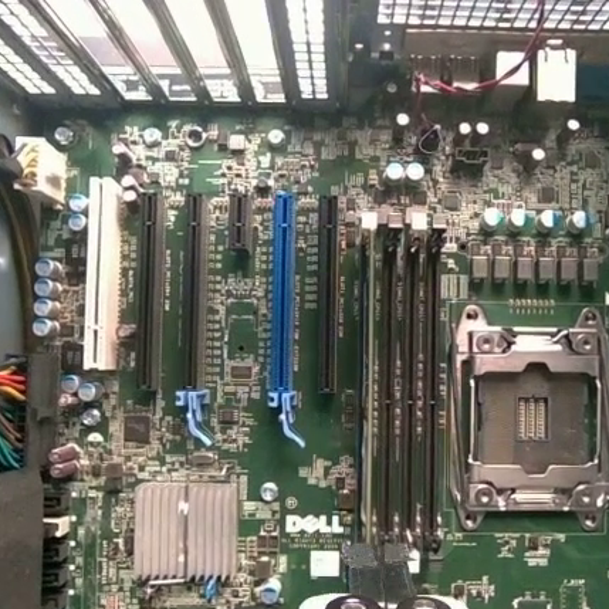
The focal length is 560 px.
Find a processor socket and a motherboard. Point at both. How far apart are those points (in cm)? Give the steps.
Processor socket: pixel (527, 382), depth: about 25.9 cm
Motherboard: pixel (410, 330), depth: about 26.1 cm
Offset in the image plane: about 5.9 cm
Depth offset = 26.1 - 25.9 = 0.2 cm
Total distance = sqrt(offset in the image plane^2 + depth offset^2) = sqrt(5.9^2 + 0.2^2) = 5.9 cm
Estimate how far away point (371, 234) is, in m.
0.24
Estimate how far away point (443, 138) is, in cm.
26.6
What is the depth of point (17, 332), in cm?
25.7
